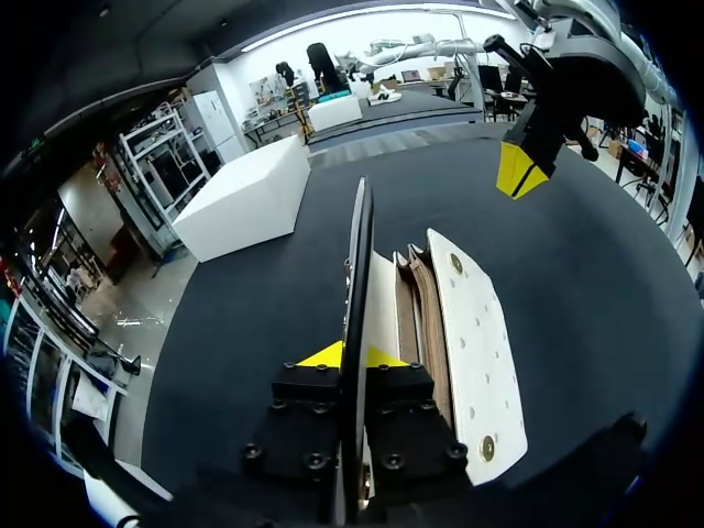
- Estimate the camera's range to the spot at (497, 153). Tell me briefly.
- It's 55.7 cm away.
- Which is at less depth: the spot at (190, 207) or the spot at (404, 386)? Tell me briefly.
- The spot at (404, 386) is in front.
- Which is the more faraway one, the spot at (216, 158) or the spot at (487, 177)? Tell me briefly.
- The spot at (216, 158) is farther.
